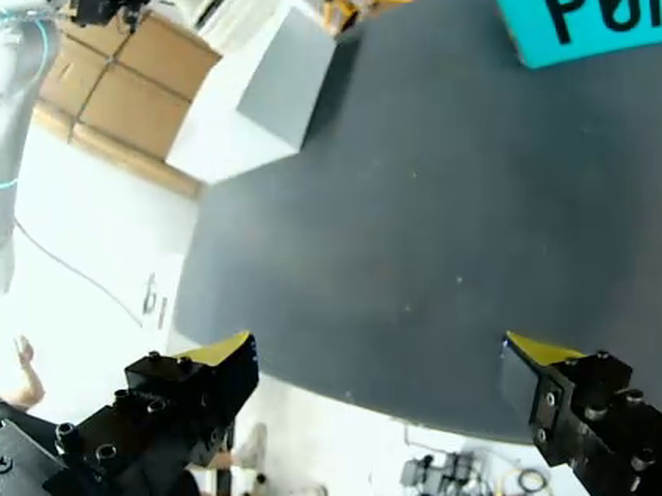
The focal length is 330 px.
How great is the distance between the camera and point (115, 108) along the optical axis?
46.55 inches

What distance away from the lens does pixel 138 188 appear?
4.555 ft

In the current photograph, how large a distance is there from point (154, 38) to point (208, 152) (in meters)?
1.269

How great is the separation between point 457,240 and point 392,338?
0.118 m

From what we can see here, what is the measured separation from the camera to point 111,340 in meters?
1.273

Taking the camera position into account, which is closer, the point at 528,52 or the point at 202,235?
the point at 528,52

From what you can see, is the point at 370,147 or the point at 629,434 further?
the point at 370,147

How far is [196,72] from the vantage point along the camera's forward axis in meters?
1.440

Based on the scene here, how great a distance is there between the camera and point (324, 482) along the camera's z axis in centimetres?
114.8

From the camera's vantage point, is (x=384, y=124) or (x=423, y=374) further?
(x=384, y=124)

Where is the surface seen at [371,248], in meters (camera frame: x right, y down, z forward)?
(0.046, 0.000, 0.378)

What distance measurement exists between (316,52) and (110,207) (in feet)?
4.091

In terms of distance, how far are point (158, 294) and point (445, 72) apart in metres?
1.381

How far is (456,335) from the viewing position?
275 mm

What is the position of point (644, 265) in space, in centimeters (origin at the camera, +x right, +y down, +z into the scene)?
(23.7, 1.9, 17.0)

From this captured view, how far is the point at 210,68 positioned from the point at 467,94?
5.276ft

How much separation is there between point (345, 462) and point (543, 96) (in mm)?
1330

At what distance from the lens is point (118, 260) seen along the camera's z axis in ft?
4.331

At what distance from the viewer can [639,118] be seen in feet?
0.615

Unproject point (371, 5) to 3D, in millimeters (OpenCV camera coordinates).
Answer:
(234, -1768, 1948)

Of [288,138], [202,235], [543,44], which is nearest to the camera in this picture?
[543,44]

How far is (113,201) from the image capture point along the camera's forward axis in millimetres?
1304

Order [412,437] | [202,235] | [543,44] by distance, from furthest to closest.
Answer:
[412,437]
[202,235]
[543,44]
